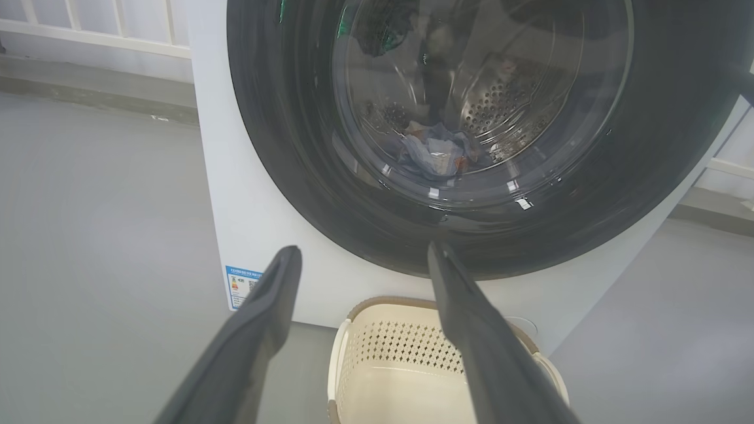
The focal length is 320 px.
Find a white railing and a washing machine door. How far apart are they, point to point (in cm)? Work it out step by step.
White railing: pixel (73, 19), depth ≈ 99.9 cm
Washing machine door: pixel (270, 97), depth ≈ 32.2 cm
Difference in the image plane ≈ 107.8 cm
Depth difference = 99.9 - 32.2 = 67.7 cm
Total distance = √(difference in the image plane² + depth difference²) = √(107.8² + 67.7²) = 127.3 cm
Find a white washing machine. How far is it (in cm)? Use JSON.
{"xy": [216, 162], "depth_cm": 40.2}
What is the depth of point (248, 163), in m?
0.399
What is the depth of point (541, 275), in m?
0.472
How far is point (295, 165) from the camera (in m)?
0.364
